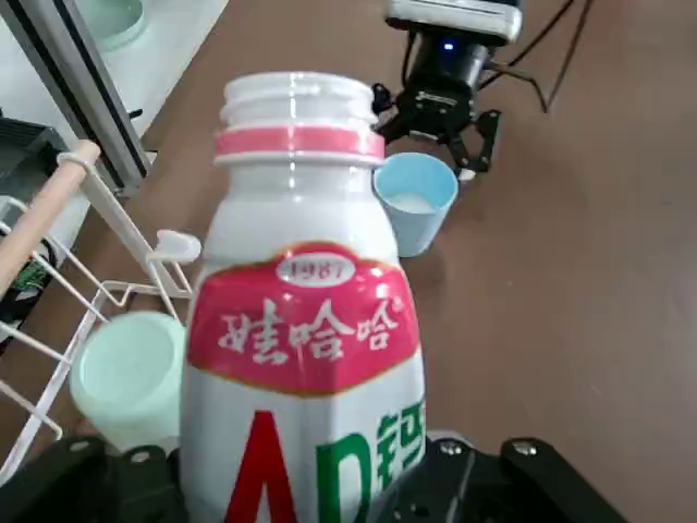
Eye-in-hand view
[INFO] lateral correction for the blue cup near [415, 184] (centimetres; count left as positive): -6.9
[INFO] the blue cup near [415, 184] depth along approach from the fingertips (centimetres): 29.0
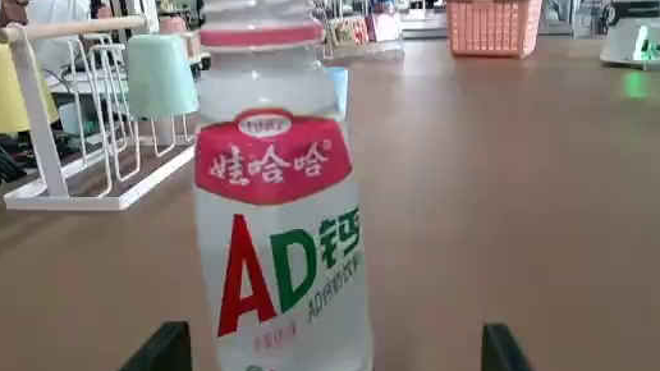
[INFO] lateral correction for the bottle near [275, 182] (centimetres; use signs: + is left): +2.0
